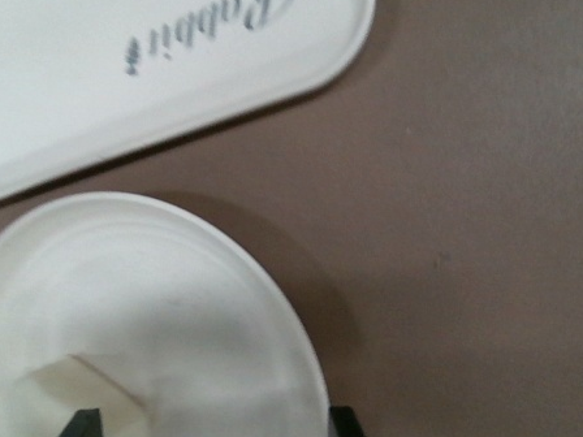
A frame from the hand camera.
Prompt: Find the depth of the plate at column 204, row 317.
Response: 8.3 inches

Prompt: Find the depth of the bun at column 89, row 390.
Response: 8.5 inches

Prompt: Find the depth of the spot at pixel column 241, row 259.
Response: 8.1 inches

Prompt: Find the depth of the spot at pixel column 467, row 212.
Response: 7.7 inches

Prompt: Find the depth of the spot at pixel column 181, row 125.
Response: 8.7 inches

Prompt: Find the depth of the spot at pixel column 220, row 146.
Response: 8.7 inches

